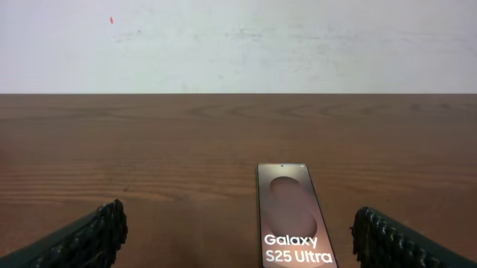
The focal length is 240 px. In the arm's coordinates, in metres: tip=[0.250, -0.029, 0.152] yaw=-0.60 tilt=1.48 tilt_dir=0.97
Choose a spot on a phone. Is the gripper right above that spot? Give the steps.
Phone: pixel (295, 244)
Where the gripper would land: below the image
Offset right in the image ≈ 0.067 m
Offset up in the image ≈ 0.094 m
Image right, in the arm's axes = (cos(yaw), sin(yaw)) = (cos(-0.60), sin(-0.60)) = (0.825, -0.565)
Image up, in the arm's axes = (-sin(yaw), cos(yaw)) = (0.565, 0.825)
Move = offset right × image right + offset up × image up = 0.067 × (0.825, -0.565) + 0.094 × (0.565, 0.825) = (0.108, 0.040) m
New position = tip + move = (0.250, -0.029) + (0.108, 0.040) = (0.358, 0.011) m
Length of the move = √(0.108² + 0.040²) = 0.115 m
Lined up (within 0.02 m)? 0.115 ≥ 0.02, so no
